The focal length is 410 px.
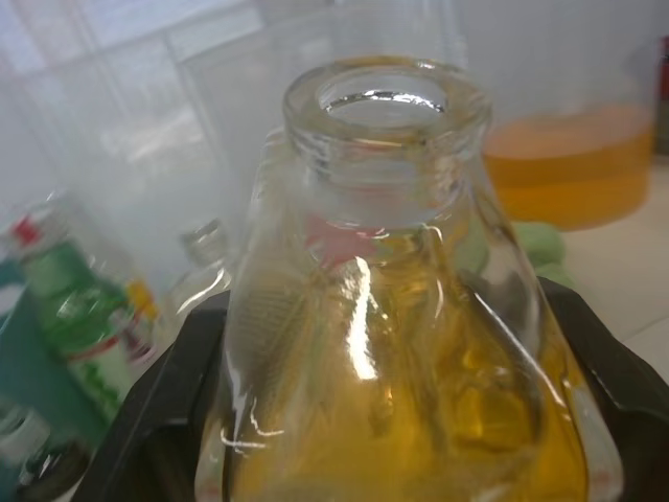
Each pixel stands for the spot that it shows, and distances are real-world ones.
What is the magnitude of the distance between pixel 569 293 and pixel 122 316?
11.48 inches

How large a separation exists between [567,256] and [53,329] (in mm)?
432

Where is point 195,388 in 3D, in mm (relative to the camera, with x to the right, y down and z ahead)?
(-19, 20, 58)

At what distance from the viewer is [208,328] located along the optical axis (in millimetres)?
66

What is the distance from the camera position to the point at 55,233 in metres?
0.266

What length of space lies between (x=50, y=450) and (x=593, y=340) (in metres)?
0.267

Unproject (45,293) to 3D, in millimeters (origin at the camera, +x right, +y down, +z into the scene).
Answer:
(-192, 30, 274)

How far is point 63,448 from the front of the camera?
0.223 m

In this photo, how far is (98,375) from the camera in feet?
0.959

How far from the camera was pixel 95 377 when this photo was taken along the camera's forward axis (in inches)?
11.50

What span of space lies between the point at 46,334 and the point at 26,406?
67 mm

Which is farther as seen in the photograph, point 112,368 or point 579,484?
point 112,368

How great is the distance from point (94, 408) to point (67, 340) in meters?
0.051

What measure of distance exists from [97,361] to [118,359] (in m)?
0.015

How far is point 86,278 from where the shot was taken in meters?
0.279

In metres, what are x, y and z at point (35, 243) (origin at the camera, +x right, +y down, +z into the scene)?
(-0.193, -0.004, 0.265)

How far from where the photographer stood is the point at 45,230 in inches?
10.40

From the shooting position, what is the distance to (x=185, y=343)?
6.3cm

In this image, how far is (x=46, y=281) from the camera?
272 millimetres
